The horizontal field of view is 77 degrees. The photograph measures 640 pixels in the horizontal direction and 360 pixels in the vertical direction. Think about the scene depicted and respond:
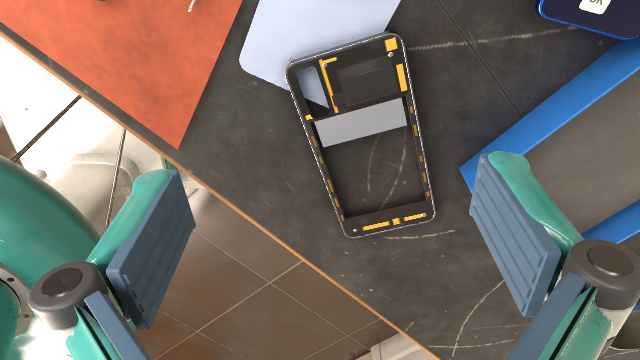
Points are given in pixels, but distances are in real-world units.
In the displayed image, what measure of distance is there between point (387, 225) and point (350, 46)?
15.5 centimetres

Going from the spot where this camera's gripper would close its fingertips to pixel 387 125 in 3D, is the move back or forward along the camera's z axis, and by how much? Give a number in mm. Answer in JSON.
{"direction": "forward", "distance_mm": 148}

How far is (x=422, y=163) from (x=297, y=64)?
12.0 cm

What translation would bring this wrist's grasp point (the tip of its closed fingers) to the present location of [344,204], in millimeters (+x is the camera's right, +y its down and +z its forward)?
(18, 17, 200)

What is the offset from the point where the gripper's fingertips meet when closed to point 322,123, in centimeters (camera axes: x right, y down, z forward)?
(-0.1, -4.3, 14.7)

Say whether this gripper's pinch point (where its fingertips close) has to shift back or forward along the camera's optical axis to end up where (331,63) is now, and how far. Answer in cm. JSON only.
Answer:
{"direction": "forward", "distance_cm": 12.2}

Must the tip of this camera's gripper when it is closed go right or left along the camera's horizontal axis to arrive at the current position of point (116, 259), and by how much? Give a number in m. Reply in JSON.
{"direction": "left", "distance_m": 0.053}

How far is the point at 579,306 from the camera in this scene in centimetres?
7.9

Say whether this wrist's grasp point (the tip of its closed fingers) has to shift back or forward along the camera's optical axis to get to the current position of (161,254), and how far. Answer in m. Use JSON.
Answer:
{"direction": "back", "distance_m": 0.019}

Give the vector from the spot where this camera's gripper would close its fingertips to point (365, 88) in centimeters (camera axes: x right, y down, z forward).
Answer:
(2.8, -6.4, 13.3)

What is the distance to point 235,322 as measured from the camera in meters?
1.66

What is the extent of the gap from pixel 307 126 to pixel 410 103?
0.239ft

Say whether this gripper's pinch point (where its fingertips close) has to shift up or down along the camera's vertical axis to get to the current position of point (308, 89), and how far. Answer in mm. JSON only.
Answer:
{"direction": "up", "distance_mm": 65}

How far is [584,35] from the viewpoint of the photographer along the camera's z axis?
0.839 ft

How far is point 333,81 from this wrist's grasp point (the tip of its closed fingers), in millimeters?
146

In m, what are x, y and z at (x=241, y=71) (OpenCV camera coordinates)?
(-0.053, -0.073, 0.272)

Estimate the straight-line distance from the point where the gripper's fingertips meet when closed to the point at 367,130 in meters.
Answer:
0.16

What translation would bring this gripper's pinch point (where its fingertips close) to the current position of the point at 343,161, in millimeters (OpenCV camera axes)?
(15, -18, 175)

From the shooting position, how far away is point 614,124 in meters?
0.28

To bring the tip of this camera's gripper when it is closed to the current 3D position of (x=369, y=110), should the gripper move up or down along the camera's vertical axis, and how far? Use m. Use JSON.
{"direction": "up", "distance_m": 0.051}
